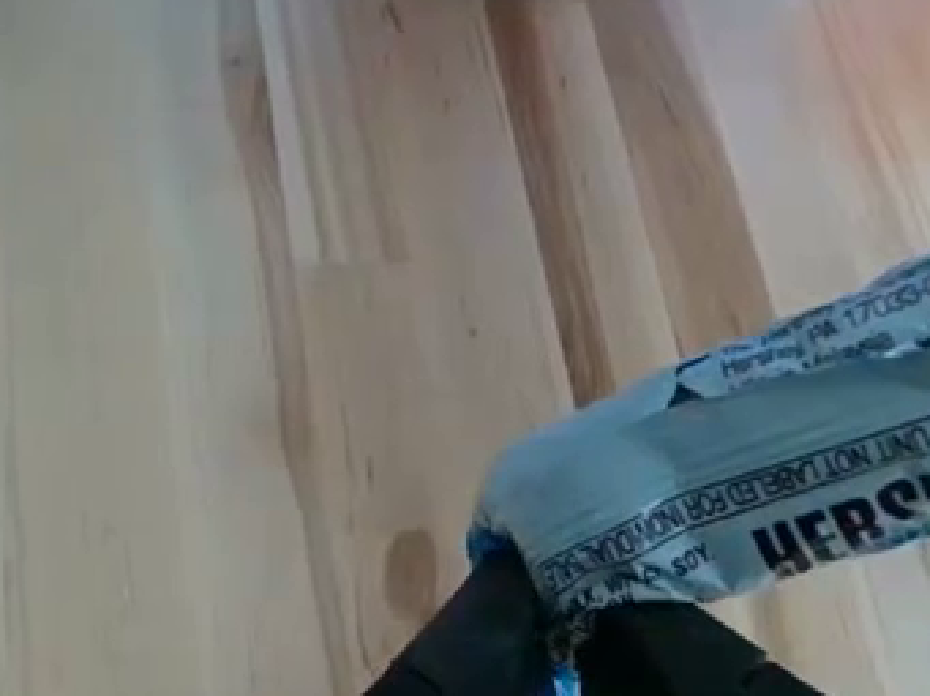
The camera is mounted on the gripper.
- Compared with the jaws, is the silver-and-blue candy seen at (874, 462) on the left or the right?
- right
